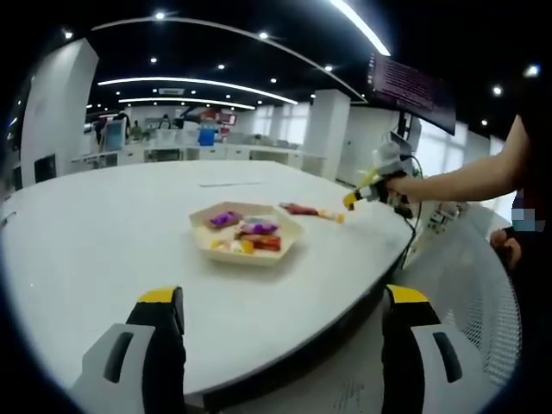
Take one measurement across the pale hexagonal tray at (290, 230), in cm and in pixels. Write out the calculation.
Actual size ~ 20.2 cm
Edges: (192, 228), (297, 239)
Apparent size = sqrt((297 - 192)**2 + (239 - 228)**2) = 106 px
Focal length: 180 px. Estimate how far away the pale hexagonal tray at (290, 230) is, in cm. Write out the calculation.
Distance from the camera = focal length * actual size / apparent size = 180 * 20.2 / 106 = 34.3 cm
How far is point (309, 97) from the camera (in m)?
4.62
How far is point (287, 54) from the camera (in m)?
2.73
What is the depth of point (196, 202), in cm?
46.2
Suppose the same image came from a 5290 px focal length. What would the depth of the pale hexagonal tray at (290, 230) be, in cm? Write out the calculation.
Distance from the camera = focal length * actual size / apparent size = 5290 * 20.2 / 106 = 1008.1 cm
